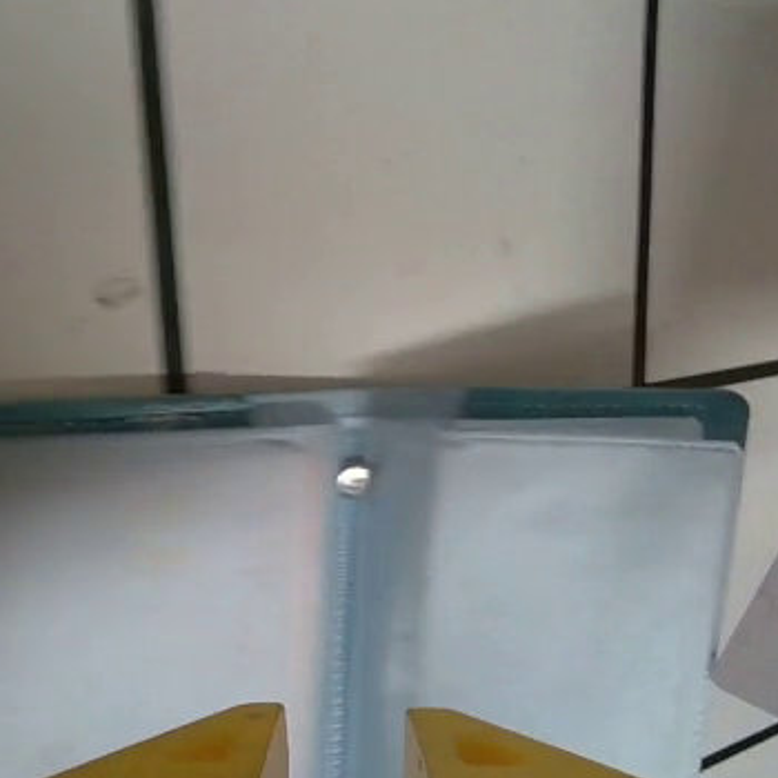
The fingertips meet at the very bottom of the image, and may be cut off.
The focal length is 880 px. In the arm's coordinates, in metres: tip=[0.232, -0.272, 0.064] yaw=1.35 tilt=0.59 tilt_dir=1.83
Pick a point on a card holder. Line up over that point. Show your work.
Card holder: at (74, 579)
Spot straight below the gripper: (180, 593)
Error right in the picture ~ -0.015 m
Error up in the picture ~ 0.005 m
Picture right, in the arm's axes = (cos(yaw), sin(yaw)) = (cos(1.35), sin(1.35)) = (0.219, 0.976)
Picture up, in the arm's axes = (-sin(yaw), cos(yaw)) = (-0.976, 0.219)
Move = error right * picture right + error up * picture up = -0.015 * (0.219, 0.976) + 0.005 * (-0.976, 0.219) = (-0.008, -0.014) m
Goal = tip + move = (0.232, -0.272) + (-0.008, -0.014) = (0.224, -0.286) m
Length of the move = sqrt((-0.008)**2 + (-0.014)**2) = 0.016 m
Lined up to begin with (within 0.02 m)? 0.016 < 0.02, so yes
